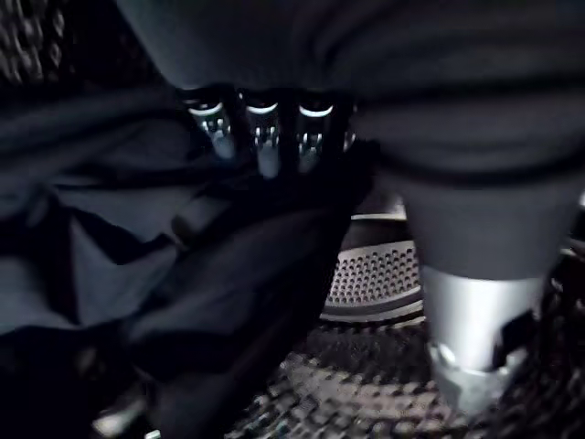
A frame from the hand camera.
- I'm trying to figure out if the spot at pixel [40, 113] or the spot at pixel [161, 155] is closer to the camera. Which?
- The spot at pixel [40, 113].
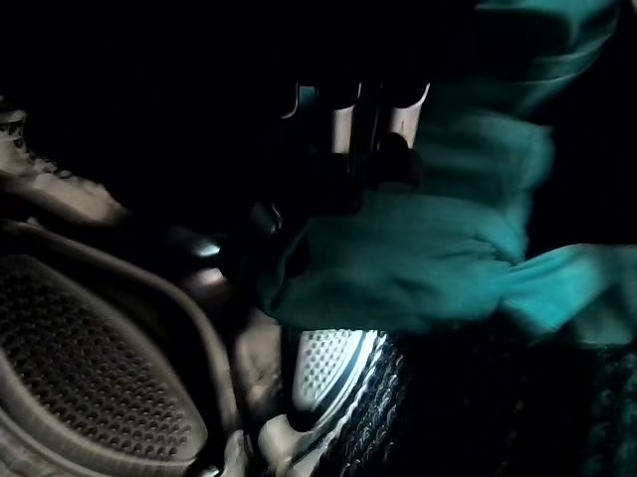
- I'm trying to figure out if the spot at pixel [318, 215] or the spot at pixel [396, 324] is closer to the camera. Which?
- The spot at pixel [318, 215].
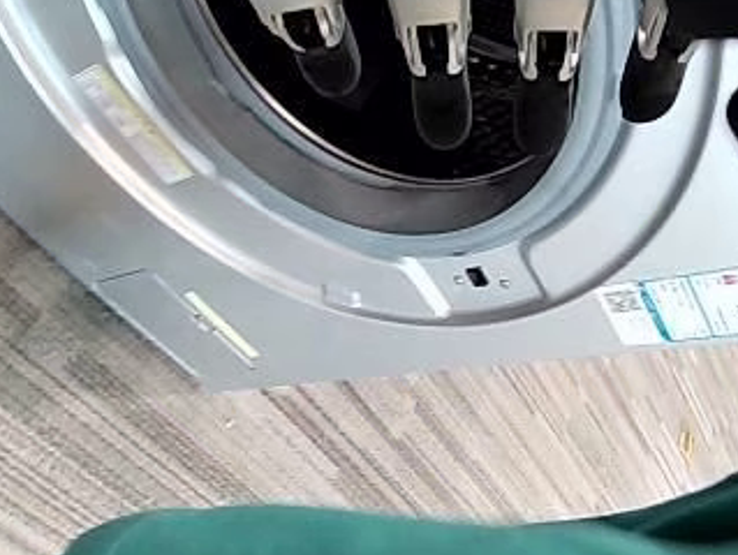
- I'm trying to figure out if the spot at pixel [170, 52] or the spot at pixel [47, 361] is closer to the camera. Which?
- The spot at pixel [170, 52].
